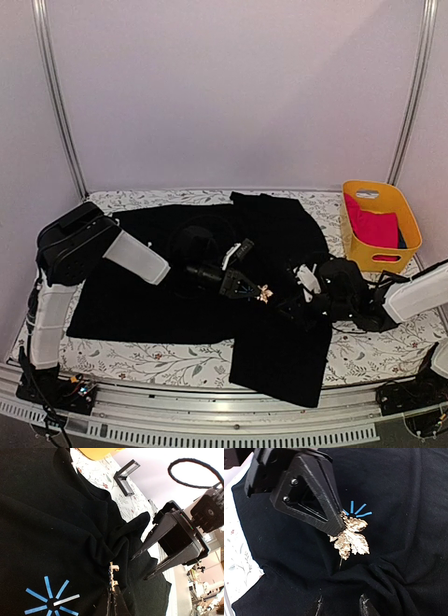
Question: From where this photo was taken, how far away is the brooch located at (351, 538)? In cm, please.
Answer: 11.3 cm.

Question: Find the depth of pixel (424, 463). In cm, please.
Answer: 17.4 cm.

Question: distance between pixel (345, 583) and the brooch located at (351, 538)? In cm, please.
Answer: 5.1 cm.

Question: Please report the distance between the lens and pixel (240, 573). In cm, please.
Answer: 18.2 cm.

Question: Looking at this photo, is pixel (240, 528) farther from the camera than pixel (345, 583)? Write 1 for yes and 0 for no.
Answer: 1

Question: is pixel (390, 554) nearer to camera compared to pixel (360, 506)
Write 1 for yes and 0 for no.
Answer: 1

